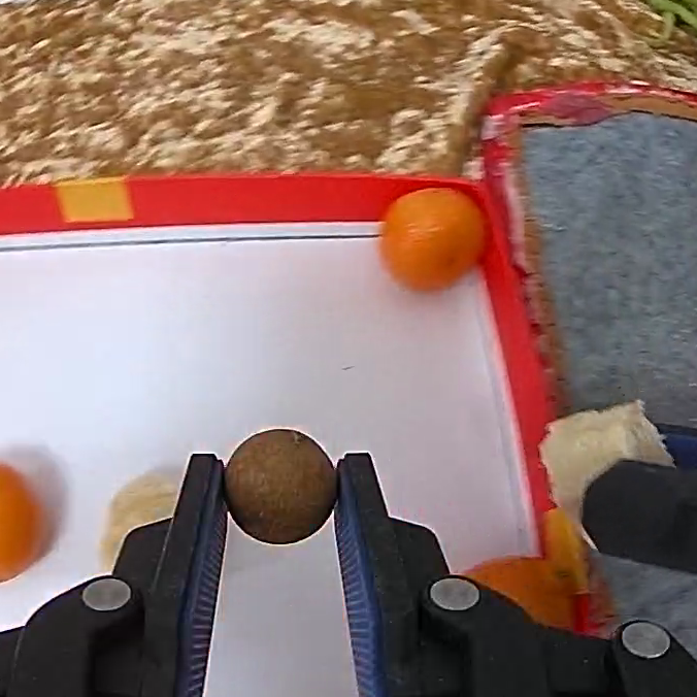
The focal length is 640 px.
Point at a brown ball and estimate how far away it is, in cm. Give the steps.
Location: (277, 477)
Opposite edges: (280, 429), (280, 543)
Size in pixels = 543 - 429 = 114 px
Physical size: about 2.1 cm
Depth = focal length * physical size / size in pixels = 640 * 2.1 / 114 = 11.8 cm
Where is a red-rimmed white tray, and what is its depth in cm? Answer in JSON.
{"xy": [83, 333], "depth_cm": 20.5}
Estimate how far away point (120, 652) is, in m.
0.071
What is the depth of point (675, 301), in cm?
20.9
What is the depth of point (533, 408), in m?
0.171
